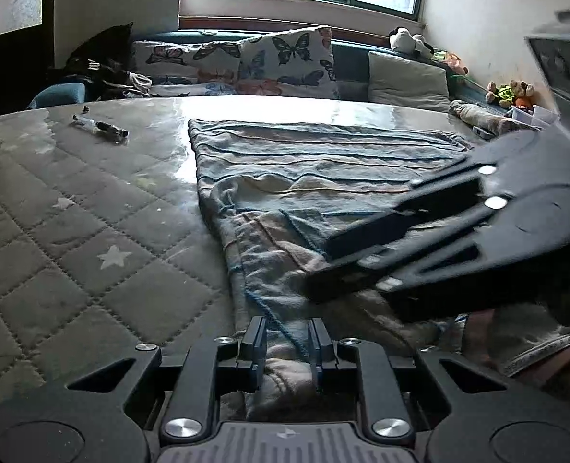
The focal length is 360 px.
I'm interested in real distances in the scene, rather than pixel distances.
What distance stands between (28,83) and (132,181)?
2.26 metres

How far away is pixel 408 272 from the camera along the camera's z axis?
0.13 meters

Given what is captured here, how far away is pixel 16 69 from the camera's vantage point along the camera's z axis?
5.421 feet

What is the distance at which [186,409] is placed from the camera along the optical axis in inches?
2.66

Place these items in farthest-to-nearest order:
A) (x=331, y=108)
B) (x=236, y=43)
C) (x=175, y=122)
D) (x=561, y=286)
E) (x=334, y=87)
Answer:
(x=334, y=87) → (x=236, y=43) → (x=331, y=108) → (x=175, y=122) → (x=561, y=286)

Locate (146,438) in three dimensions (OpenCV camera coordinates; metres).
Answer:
(-0.027, 0.039, 0.056)

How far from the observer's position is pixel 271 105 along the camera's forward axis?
579mm

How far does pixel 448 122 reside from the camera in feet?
2.18

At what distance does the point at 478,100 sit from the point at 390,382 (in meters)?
2.53

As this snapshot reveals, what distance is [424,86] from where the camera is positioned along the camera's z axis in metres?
2.07

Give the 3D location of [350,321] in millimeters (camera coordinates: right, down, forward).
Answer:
(35, 49, 187)

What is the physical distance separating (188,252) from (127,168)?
15.6 centimetres

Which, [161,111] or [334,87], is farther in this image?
[334,87]

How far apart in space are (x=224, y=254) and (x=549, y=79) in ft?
0.71

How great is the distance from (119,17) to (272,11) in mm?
1215

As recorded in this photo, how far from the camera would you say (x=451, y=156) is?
1.495 ft

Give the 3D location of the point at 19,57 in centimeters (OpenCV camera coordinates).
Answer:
(-171.6, -113.6, 162.6)

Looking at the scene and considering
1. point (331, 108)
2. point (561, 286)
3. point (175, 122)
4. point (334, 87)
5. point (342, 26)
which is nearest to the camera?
point (561, 286)

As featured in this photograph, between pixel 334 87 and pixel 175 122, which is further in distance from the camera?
pixel 334 87

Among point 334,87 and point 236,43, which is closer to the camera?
point 236,43

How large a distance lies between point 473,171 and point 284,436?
16.7 centimetres

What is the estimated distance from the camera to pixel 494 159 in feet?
0.54

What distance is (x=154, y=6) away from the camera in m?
1.68
